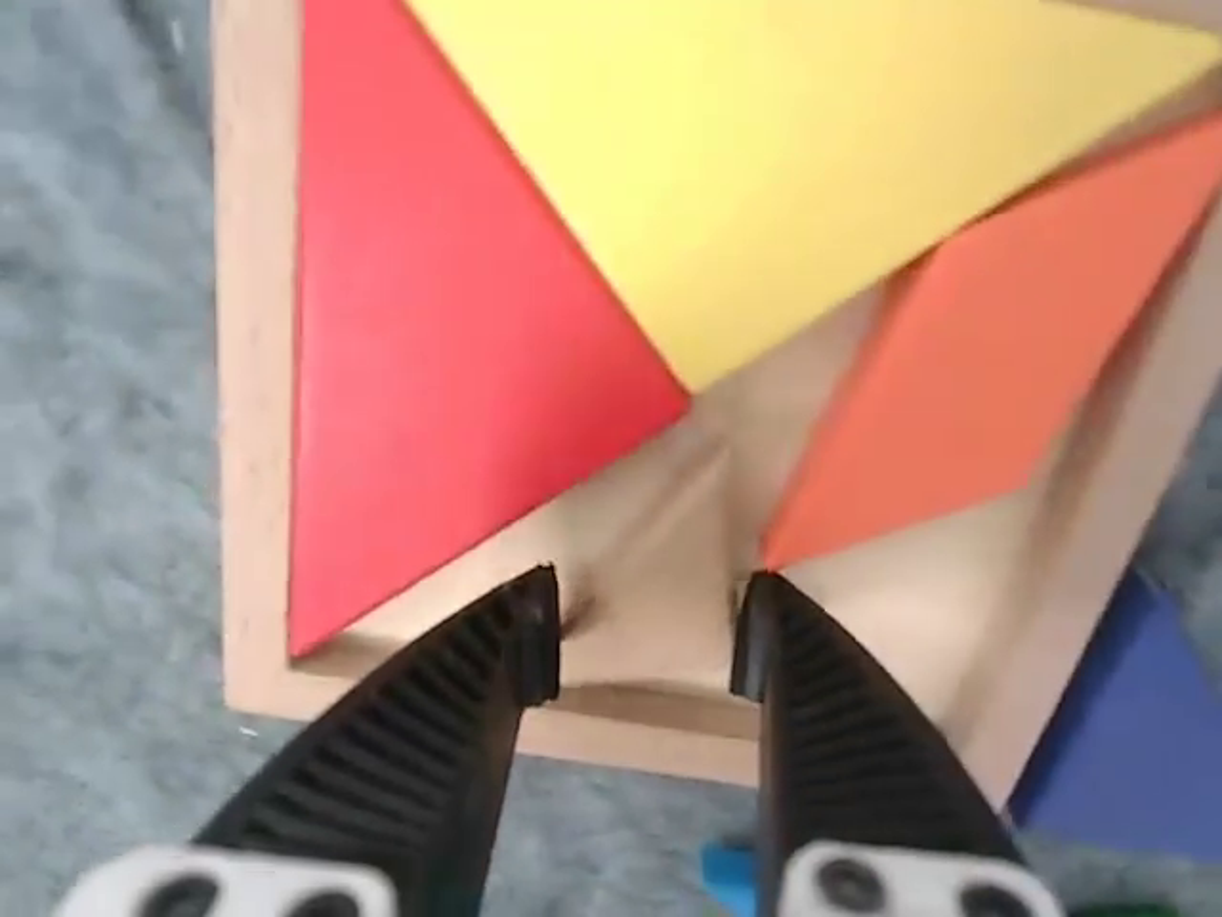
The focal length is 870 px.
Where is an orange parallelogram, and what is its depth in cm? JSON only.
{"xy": [993, 363], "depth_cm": 10.7}
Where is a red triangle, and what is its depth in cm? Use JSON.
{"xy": [438, 342], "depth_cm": 10.7}
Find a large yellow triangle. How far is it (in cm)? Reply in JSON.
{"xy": [764, 153], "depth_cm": 9.6}
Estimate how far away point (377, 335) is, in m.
0.108
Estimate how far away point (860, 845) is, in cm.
7.8
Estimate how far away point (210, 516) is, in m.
0.128
